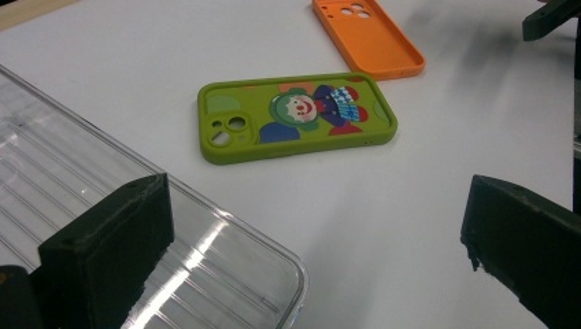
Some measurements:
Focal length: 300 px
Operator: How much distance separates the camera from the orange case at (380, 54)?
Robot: roughly 12.0 in
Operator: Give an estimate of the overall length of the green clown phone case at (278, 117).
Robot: roughly 5.8 in
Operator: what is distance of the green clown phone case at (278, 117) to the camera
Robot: roughly 8.9 in
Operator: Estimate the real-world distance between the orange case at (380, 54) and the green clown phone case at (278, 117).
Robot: roughly 6.0 in
